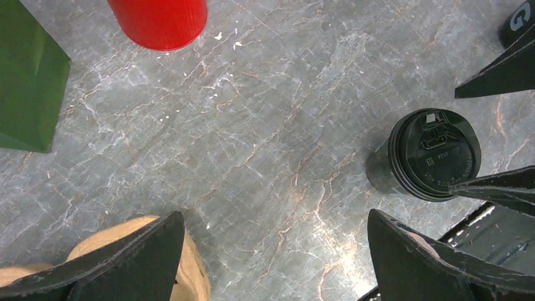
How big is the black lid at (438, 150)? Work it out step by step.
Real size ≈ 8.4 cm
Edge pixels: (428, 109), (450, 198)
Size in pixels = √((450 - 428)² + (198 - 109)²) = 92 px
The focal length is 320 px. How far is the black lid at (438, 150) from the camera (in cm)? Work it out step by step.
Distance from the camera = focal length · real size / size in pixels = 320 · 8.4 / 92 = 29.2 cm
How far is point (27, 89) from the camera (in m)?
0.291
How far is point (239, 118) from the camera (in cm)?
37.4
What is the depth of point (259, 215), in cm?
35.9
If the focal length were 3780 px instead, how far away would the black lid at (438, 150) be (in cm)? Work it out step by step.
Distance from the camera = focal length · real size / size in pixels = 3780 · 8.4 / 92 = 345.1 cm
